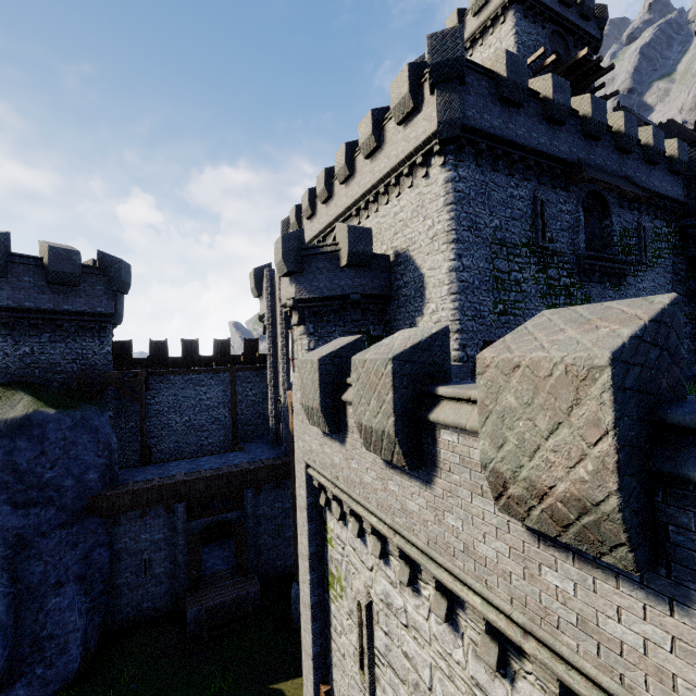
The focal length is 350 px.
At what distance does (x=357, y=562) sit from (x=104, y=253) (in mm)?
20403

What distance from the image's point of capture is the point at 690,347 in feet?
70.7

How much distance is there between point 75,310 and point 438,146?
1927cm

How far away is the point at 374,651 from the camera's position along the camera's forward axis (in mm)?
8086

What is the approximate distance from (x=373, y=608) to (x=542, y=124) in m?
19.8

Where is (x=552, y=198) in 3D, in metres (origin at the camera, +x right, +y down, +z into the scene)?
(9.83, -7.17, 16.69)

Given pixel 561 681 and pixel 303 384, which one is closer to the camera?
pixel 561 681

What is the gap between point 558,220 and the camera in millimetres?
16828

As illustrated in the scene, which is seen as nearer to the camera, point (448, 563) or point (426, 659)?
point (448, 563)

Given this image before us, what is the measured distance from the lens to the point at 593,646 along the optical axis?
333 cm

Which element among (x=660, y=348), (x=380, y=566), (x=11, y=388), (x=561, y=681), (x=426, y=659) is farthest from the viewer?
(x=11, y=388)

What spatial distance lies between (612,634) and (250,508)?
16.8 metres

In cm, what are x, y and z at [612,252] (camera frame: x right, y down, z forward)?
(1437, -517, 1889)

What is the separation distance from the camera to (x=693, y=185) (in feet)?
73.2

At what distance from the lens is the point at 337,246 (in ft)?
55.2

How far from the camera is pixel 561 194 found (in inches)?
670

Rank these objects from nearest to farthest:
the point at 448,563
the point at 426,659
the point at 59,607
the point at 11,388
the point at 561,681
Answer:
the point at 561,681 < the point at 448,563 < the point at 426,659 < the point at 59,607 < the point at 11,388

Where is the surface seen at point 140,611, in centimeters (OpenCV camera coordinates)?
(-911, 1159, 1530)

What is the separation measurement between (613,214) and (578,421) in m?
21.9

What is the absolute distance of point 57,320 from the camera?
691 inches

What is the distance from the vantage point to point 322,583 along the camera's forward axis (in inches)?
421

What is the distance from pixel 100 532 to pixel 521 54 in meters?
37.8

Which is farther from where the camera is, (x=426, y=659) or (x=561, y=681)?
(x=426, y=659)
